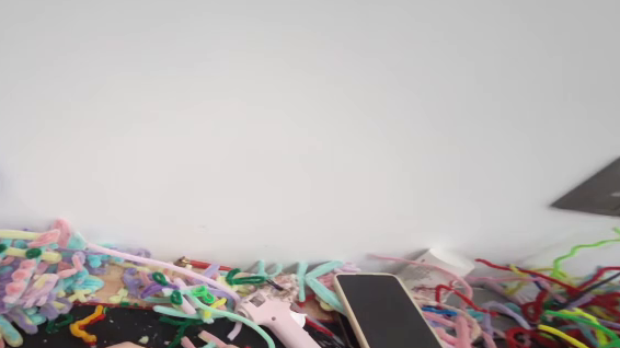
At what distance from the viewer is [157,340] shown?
0.29m

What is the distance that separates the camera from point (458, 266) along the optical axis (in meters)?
0.50

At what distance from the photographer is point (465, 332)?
0.44 metres

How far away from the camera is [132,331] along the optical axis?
0.29 metres

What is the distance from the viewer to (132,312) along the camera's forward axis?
1.017 ft

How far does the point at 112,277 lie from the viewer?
13.53 inches

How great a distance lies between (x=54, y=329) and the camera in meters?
0.25

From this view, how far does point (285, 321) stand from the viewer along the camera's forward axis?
35.4 centimetres
